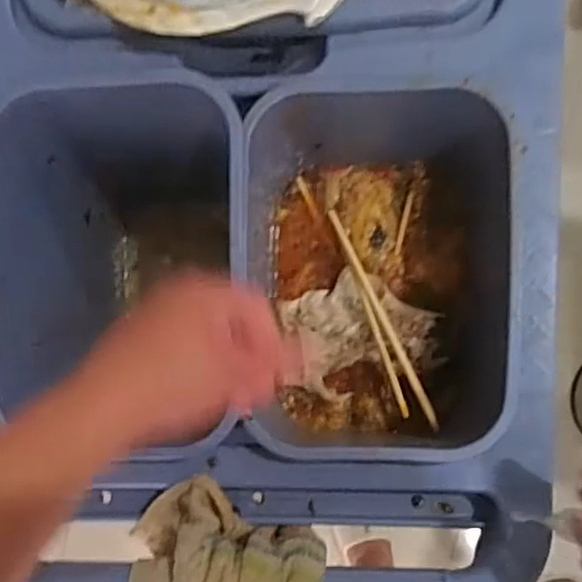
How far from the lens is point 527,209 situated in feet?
1.710

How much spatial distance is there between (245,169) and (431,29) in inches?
7.29

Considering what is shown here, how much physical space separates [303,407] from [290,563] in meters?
0.213

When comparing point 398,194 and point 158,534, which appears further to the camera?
point 398,194

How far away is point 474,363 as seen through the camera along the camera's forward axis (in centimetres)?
62.6

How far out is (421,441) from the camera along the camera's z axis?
1.912 ft

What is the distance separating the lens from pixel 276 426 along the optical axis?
2.103ft

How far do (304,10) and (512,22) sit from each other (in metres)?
0.161

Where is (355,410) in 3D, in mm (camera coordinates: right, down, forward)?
(63, 119, 634)

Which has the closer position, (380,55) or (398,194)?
(380,55)

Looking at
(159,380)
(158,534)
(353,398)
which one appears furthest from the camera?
(353,398)

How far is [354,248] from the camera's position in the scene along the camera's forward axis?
0.648m

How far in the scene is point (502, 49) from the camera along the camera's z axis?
21.84 inches

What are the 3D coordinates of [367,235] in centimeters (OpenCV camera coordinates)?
(7.2, -4.5, 64.9)

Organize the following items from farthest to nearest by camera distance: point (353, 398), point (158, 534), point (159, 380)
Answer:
point (353, 398) → point (158, 534) → point (159, 380)

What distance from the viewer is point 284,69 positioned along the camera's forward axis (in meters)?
0.601

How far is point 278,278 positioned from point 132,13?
0.791ft

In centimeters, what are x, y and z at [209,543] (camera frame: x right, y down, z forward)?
(-6.0, 18.9, 46.7)

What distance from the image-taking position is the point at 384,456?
51.1 cm

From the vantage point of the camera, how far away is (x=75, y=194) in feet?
2.208

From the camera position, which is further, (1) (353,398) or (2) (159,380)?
(1) (353,398)

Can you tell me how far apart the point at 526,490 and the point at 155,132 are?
0.478 metres

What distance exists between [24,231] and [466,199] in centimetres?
38.5
